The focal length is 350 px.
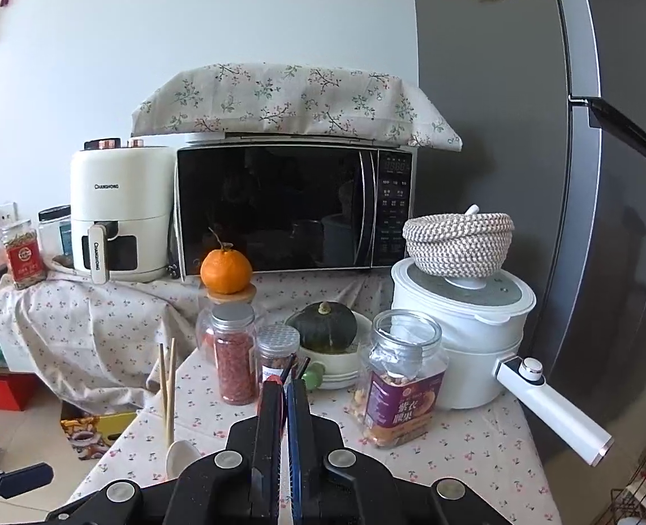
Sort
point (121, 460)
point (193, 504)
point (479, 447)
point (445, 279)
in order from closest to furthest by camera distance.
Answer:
point (193, 504) → point (121, 460) → point (479, 447) → point (445, 279)

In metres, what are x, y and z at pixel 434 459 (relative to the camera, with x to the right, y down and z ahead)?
(0.155, 0.252, 0.390)

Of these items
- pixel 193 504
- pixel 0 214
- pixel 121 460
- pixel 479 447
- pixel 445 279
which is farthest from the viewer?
pixel 0 214

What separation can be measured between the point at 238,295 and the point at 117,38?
81.3 cm

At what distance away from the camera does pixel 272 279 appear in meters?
0.701

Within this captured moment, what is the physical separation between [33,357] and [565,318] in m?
1.063

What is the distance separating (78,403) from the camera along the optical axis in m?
0.595

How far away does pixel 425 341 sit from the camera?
0.379 m

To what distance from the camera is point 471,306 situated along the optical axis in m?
0.420

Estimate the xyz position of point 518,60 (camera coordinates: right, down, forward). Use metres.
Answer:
(0.394, -0.408, 0.527)

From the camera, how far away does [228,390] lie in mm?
462

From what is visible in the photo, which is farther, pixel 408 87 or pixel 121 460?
pixel 408 87

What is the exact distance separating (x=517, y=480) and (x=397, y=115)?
2.032 ft

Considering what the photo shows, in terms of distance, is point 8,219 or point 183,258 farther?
point 8,219

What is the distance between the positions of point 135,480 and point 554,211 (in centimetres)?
75.6

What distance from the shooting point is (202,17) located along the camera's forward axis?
735 mm

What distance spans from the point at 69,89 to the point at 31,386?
3.023 ft

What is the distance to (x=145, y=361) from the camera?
647 millimetres

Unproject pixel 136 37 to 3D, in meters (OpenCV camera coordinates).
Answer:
(-0.478, -0.638, 0.704)

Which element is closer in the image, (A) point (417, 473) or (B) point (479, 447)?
(A) point (417, 473)

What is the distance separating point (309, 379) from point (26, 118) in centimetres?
104.3

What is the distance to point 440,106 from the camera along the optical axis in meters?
0.824

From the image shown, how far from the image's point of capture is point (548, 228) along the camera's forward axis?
533 mm
